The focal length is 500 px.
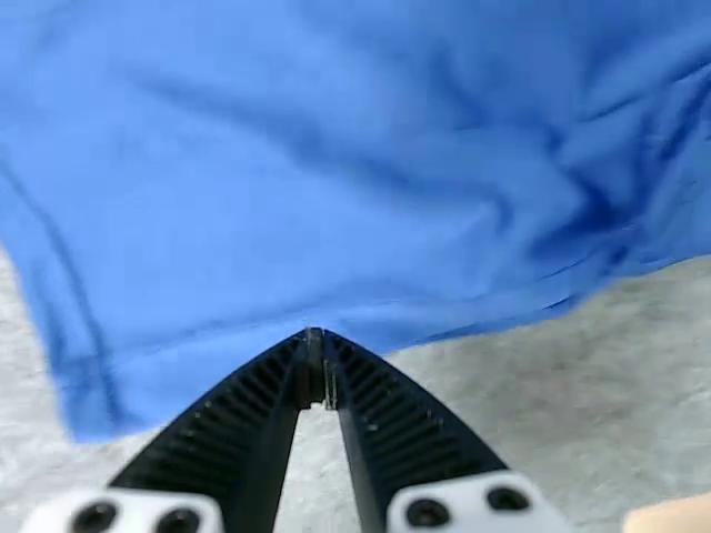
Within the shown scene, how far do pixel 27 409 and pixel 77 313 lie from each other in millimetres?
50

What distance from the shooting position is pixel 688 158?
0.177m

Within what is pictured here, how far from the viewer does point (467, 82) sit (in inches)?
6.84

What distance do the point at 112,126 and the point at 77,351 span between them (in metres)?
0.089

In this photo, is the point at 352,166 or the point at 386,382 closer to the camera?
the point at 386,382

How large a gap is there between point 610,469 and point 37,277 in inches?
9.48

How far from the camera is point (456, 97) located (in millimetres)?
175

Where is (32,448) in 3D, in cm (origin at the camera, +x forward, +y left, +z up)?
(21.1, 13.0, -7.8)

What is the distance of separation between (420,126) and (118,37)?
0.106 metres

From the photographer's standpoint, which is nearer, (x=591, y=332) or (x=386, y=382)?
(x=386, y=382)

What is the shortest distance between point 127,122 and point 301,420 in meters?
0.130

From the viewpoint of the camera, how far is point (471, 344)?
0.642ft

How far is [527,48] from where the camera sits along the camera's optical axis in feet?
0.561

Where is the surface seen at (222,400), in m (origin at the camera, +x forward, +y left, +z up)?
(0.102, 0.024, -0.028)

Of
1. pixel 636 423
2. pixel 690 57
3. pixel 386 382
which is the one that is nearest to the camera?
pixel 386 382

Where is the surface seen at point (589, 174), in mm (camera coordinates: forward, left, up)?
(181, -88, 31)

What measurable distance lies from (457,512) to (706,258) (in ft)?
0.551

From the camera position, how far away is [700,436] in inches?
8.15

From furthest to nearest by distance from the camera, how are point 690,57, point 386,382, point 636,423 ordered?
1. point 636,423
2. point 690,57
3. point 386,382

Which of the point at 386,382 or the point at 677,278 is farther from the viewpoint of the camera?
the point at 677,278

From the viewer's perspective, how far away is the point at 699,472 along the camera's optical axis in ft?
0.697

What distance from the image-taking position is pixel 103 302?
19.3 centimetres

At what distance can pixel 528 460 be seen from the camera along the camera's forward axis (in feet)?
0.687
